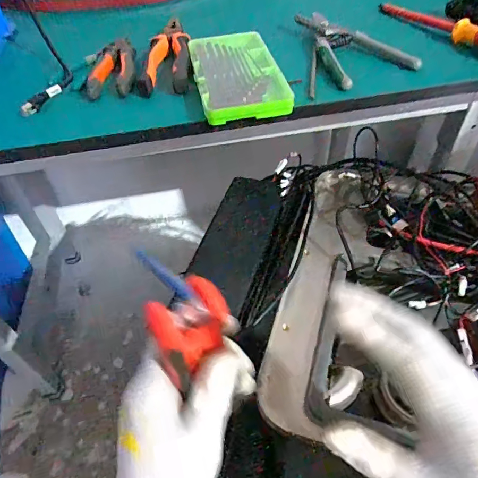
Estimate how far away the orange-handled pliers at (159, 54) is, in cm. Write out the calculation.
Opposite edges: (176, 18), (142, 96)
Actual size across the line of sight ~ 11.4 cm
Apparent size = sqrt((176 - 142)**2 + (96 - 18)**2) = 85 px
Focal length ~ 400 px
Distance from the camera = focal length * actual size / apparent size = 400 * 11.4 / 85 = 53.6 cm
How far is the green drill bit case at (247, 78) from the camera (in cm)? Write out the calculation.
Opposite edges: (197, 88), (284, 75)
Actual size across the line of sight ~ 10.7 cm
Apparent size = sqrt((284 - 197)**2 + (88 - 75)**2) = 88 px
Distance from the camera = focal length * actual size / apparent size = 400 * 10.7 / 88 = 48.6 cm
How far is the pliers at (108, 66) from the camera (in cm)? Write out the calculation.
Opposite edges: (120, 38), (120, 97)
Actual size across the line of sight ~ 7.6 cm
Apparent size = 97 - 38 = 59 px
Distance from the camera = focal length * actual size / apparent size = 400 * 7.6 / 59 = 51.5 cm
